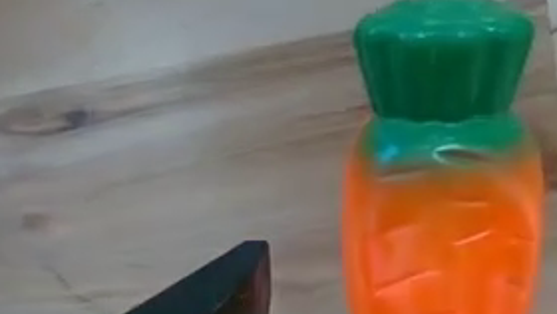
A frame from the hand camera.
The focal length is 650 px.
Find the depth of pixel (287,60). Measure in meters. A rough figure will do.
0.15
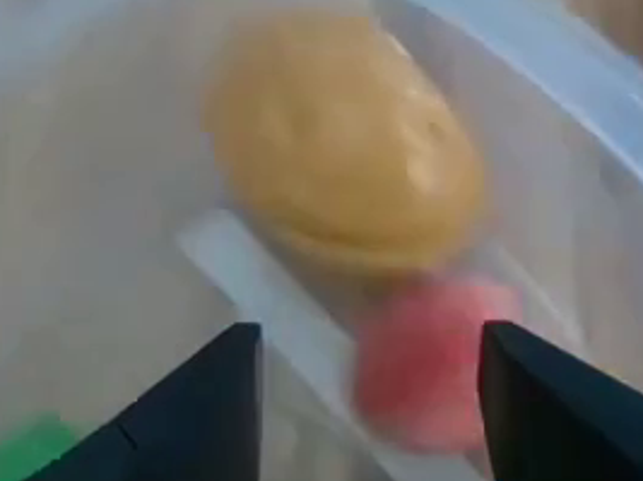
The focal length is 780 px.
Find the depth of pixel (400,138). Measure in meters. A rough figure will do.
0.13
